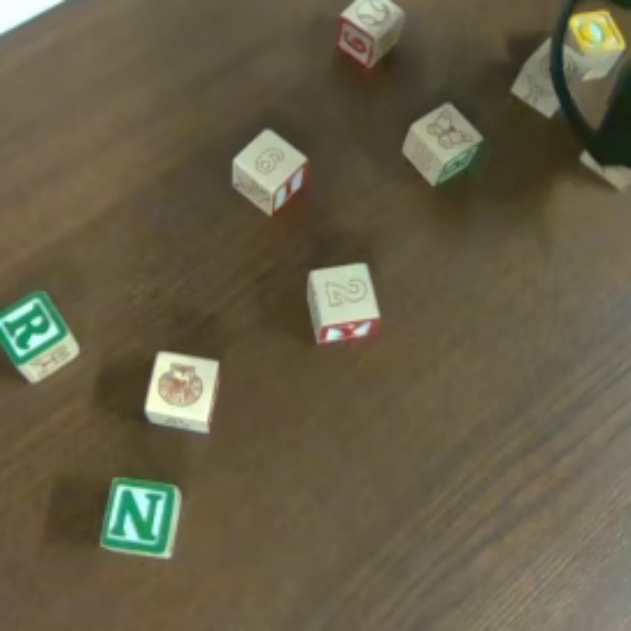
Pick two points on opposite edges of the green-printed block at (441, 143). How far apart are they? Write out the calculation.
Real size ≈ 4.0 cm
Edges: (415, 167), (467, 120)
Size in the image = sqrt((467 - 415)^2 + (167 - 120)^2) = 70 px
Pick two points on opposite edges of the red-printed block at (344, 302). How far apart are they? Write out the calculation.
Real size ≈ 3.3 cm
Edges: (311, 308), (375, 297)
Size in the image = sqrt((375 - 311)^2 + (308 - 297)^2) = 65 px
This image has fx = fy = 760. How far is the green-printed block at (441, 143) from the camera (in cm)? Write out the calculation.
Distance from the camera = focal length * real size / size in the image = 760 * 4.0 / 70 = 43.4 cm
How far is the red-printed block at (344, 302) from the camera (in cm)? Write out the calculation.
Distance from the camera = focal length * real size / size in the image = 760 * 3.3 / 65 = 38.6 cm
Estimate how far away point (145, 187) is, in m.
0.445
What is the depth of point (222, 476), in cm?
37.3
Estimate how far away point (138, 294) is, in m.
0.414
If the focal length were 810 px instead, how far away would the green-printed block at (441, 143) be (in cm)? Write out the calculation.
Distance from the camera = focal length * real size / size in the image = 810 * 4.0 / 70 = 46.3 cm
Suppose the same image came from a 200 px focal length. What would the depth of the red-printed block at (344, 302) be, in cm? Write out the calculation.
Distance from the camera = focal length * real size / size in the image = 200 * 3.3 / 65 = 10.2 cm
